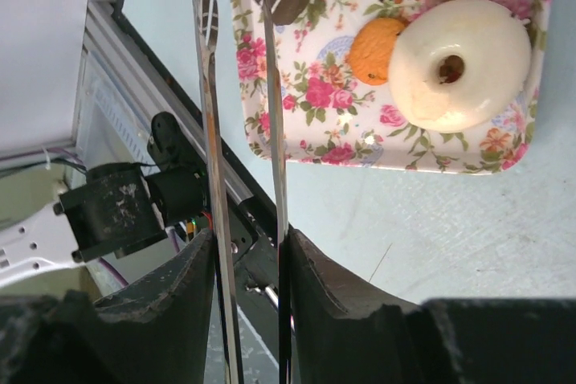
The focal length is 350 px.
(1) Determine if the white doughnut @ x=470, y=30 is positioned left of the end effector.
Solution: nope
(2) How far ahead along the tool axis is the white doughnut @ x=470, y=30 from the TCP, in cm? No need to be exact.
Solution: 9 centimeters or so.
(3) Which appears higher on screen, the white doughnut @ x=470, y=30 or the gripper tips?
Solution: The white doughnut @ x=470, y=30 is higher in the 2D image.
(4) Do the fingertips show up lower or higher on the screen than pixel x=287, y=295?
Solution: In the picture, the fingertips appear higher than pixel x=287, y=295.
